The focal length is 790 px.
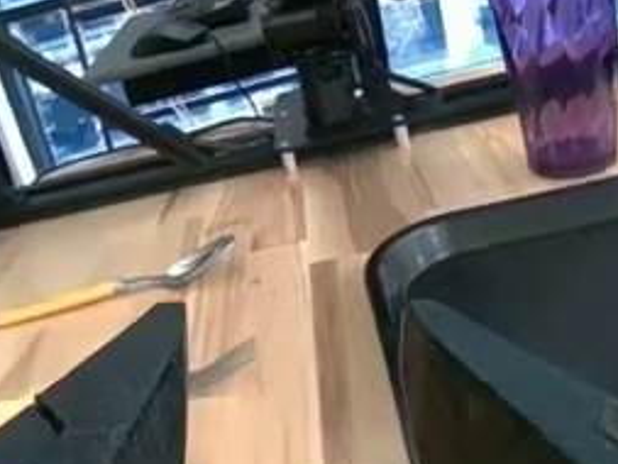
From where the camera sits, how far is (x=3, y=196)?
2.562 ft

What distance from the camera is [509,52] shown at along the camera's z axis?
1.901 ft

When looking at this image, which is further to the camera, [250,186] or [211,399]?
[250,186]

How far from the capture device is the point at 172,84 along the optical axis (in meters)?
1.083

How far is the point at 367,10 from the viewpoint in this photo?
787 mm

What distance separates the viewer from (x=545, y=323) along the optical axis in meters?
0.433

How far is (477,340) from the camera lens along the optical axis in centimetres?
9.4

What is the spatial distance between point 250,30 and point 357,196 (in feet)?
1.678

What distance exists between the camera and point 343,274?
54.0cm

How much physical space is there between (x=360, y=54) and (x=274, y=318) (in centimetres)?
32.9

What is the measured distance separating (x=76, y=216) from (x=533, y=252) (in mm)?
460

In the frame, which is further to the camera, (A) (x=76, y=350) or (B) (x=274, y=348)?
(A) (x=76, y=350)

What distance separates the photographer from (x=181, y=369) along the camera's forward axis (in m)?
0.092

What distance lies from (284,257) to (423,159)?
0.180m

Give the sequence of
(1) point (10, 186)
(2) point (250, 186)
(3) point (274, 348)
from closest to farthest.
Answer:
(3) point (274, 348) → (2) point (250, 186) → (1) point (10, 186)

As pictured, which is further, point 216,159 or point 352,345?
point 216,159

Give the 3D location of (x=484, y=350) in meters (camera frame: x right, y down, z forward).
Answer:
(0.019, 0.013, 0.091)

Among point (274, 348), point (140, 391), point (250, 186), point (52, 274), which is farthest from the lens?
point (250, 186)

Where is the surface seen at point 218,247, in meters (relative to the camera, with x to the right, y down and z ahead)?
(-0.072, 0.012, 0.616)

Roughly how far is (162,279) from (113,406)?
52.2 cm

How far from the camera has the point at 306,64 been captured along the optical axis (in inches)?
29.07

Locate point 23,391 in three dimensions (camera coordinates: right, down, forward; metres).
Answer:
(-0.180, 0.101, 0.487)
